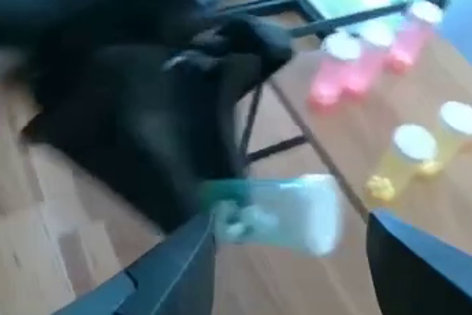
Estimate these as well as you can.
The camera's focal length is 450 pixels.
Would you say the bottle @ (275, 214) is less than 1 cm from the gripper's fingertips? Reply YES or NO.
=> NO
